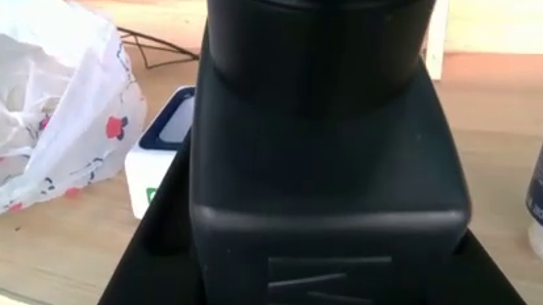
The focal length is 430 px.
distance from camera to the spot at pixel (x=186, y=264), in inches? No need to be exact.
3

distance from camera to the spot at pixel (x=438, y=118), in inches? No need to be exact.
3

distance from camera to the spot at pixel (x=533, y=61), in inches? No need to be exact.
20

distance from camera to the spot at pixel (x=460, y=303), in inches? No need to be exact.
3

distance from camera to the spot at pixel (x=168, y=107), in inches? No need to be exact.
14

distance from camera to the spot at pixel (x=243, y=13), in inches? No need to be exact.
2

